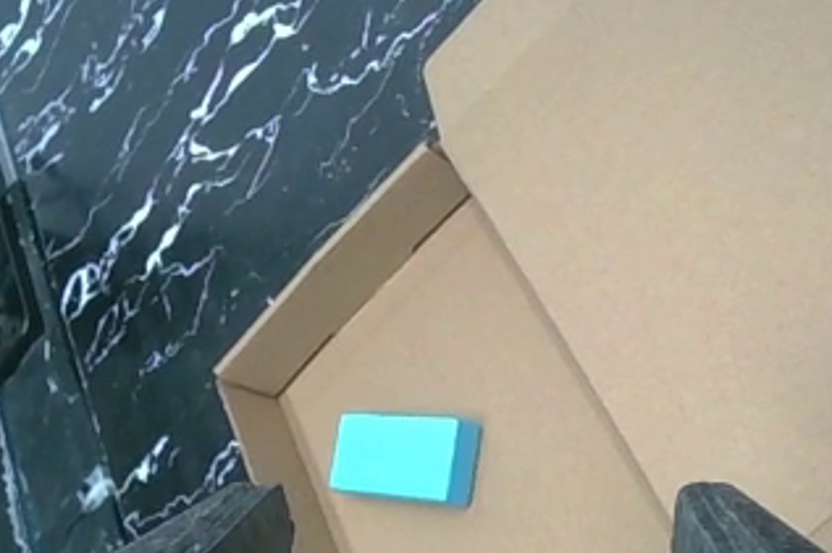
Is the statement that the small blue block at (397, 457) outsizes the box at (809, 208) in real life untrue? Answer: Yes.
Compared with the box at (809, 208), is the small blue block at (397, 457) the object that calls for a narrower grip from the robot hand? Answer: Yes.
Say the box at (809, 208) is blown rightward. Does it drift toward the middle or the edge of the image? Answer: The edge.
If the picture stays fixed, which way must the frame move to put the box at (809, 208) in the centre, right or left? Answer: Right.
